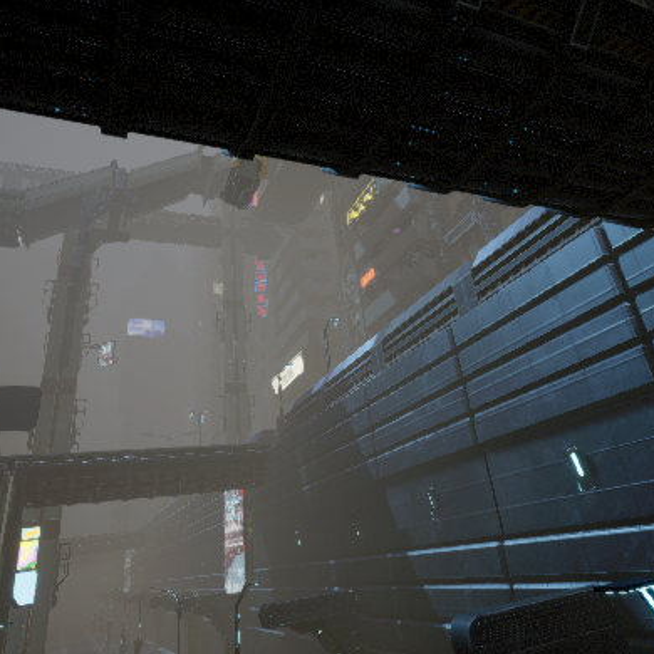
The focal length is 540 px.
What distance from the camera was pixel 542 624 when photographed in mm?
10690

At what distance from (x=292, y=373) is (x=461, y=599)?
46901mm

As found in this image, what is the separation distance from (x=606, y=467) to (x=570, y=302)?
11.8 ft

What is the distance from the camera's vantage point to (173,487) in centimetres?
3056

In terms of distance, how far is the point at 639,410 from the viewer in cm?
1104

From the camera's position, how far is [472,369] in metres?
15.6

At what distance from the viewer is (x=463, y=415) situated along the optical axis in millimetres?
16055

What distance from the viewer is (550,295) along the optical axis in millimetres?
13154

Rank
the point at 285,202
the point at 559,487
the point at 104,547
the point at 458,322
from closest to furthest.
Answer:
the point at 559,487
the point at 458,322
the point at 285,202
the point at 104,547

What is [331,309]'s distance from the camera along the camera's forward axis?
6187 centimetres

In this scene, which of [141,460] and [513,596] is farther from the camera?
[141,460]

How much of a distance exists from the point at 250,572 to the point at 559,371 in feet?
89.3

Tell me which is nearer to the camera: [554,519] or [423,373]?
[554,519]

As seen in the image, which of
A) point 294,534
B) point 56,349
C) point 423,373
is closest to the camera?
point 423,373

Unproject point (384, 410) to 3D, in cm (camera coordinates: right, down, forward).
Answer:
(217, 287, 2024)

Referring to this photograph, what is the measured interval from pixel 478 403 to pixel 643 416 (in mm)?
4883

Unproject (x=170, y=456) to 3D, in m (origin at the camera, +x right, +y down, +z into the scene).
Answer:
(-8.37, 6.69, 30.63)

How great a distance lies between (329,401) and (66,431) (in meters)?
21.5

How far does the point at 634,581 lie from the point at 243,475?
1115 inches

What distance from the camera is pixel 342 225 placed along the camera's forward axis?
5139 cm

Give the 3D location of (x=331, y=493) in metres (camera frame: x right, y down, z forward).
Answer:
(0.25, 6.91, 24.28)

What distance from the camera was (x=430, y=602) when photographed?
1738 centimetres

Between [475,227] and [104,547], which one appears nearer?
[475,227]
